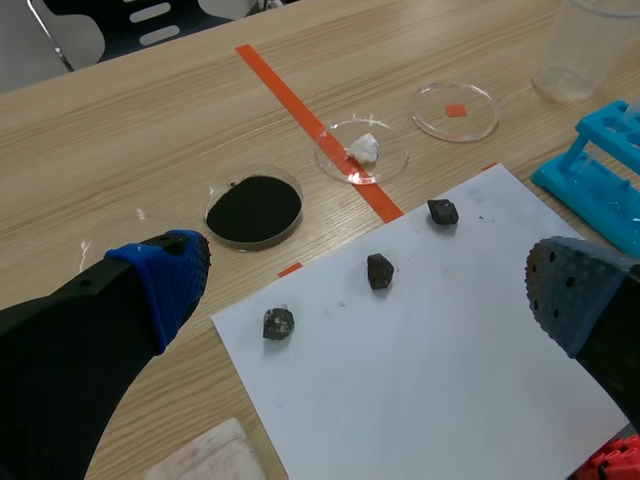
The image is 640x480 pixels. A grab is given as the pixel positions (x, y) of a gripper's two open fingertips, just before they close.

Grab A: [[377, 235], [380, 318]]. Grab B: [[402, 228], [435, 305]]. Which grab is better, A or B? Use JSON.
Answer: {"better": "A", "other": "misses"}

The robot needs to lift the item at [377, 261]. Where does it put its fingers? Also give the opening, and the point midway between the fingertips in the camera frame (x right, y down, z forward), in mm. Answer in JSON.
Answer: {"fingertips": [[353, 282], [402, 265]], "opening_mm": 42, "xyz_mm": [42, 21, 306]}

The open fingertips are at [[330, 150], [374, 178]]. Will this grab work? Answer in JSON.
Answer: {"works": false, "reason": "slips"}

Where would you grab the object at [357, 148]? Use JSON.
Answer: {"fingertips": [[335, 167], [389, 140]]}

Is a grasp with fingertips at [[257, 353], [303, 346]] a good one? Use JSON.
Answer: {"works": false, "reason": "slips"}

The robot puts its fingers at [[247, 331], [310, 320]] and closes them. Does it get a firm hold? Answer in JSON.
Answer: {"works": true}

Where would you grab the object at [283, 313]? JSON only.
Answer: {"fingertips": [[275, 303], [284, 353]]}

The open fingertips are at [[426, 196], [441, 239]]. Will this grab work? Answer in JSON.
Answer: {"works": true}

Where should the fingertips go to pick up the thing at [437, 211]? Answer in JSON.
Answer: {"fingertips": [[436, 198], [446, 236]]}

